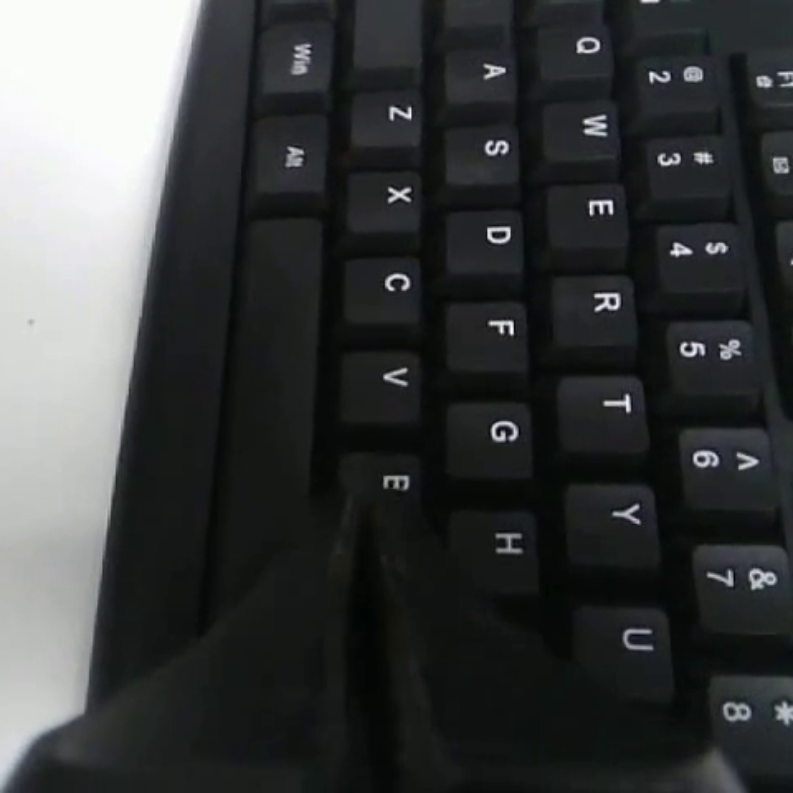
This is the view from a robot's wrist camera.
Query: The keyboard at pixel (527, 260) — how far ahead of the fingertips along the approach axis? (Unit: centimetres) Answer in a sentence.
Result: Projected onto the approach axis, the distance from the fingertips to the keyboard at pixel (527, 260) comes to 5.0 centimeters.
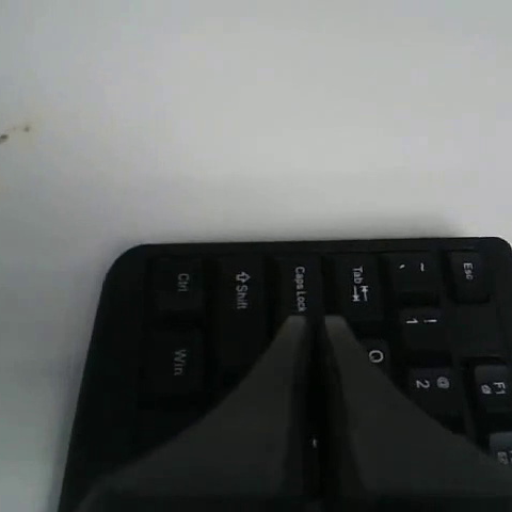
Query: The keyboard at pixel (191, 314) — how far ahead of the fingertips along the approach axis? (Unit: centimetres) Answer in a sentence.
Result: Projected onto the approach axis, the distance from the fingertips to the keyboard at pixel (191, 314) comes to 4.4 centimeters.
